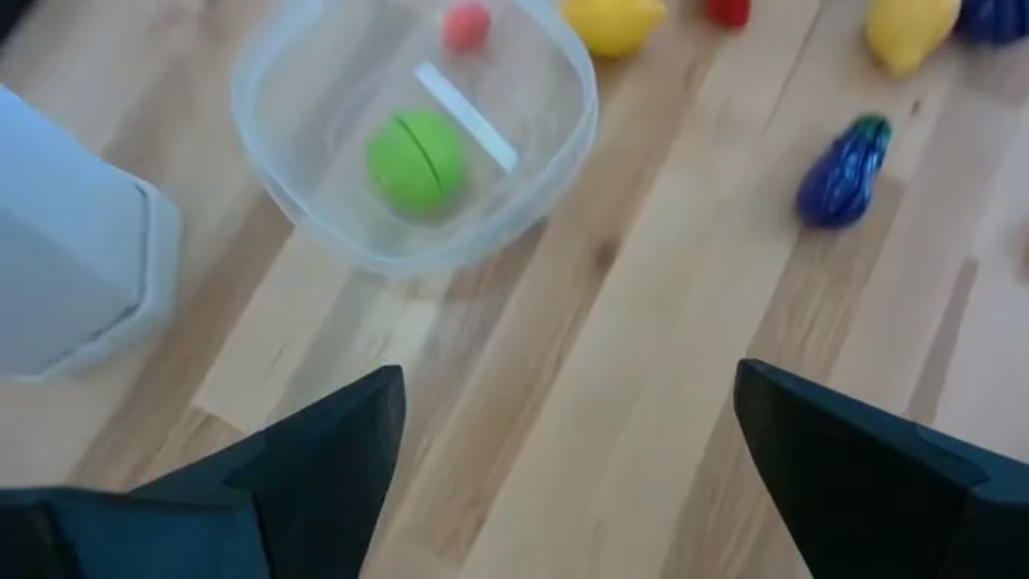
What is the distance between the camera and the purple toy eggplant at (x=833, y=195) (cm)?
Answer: It's roughly 27.4 cm from the lens.
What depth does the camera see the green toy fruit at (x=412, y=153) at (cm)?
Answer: Maybe 26.3 cm.
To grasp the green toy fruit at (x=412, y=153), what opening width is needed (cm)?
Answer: 5.1 cm wide.
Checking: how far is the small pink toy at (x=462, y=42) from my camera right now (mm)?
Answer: It's 306 mm away.
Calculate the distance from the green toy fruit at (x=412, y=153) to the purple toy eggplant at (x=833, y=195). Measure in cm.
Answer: Looks like 22.2 cm.
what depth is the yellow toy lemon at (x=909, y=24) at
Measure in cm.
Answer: 29.1 cm.
